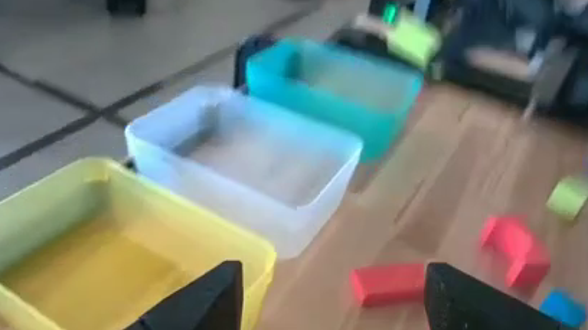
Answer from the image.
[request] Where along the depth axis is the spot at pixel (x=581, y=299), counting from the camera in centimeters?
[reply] 38.1 centimeters.
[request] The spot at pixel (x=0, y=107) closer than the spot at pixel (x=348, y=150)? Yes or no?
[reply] no
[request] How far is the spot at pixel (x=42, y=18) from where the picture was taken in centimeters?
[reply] Roughly 300.7 centimeters from the viewpoint.
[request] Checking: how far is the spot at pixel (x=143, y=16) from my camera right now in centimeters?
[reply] Maybe 319.1 centimeters.
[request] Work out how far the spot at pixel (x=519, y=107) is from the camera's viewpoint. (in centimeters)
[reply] Depth: 67.5 centimeters.
